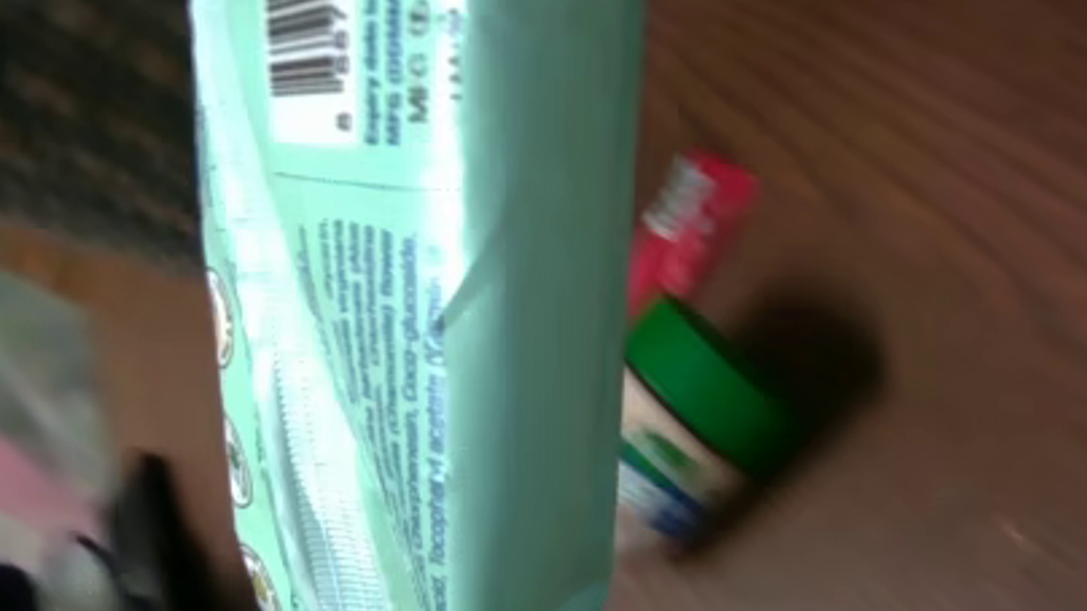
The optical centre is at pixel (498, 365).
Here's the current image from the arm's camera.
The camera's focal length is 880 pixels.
Tell me the x, y and z of the green lid as seen from the camera, in m, with x right, y down, z forward.
=> [0.072, 0.013, 0.278]
If the camera's axes are x right, y down, z forward, what are the coordinates of the pale green wipes packet relative to the camera, in m?
=> [-0.005, -0.025, 0.060]
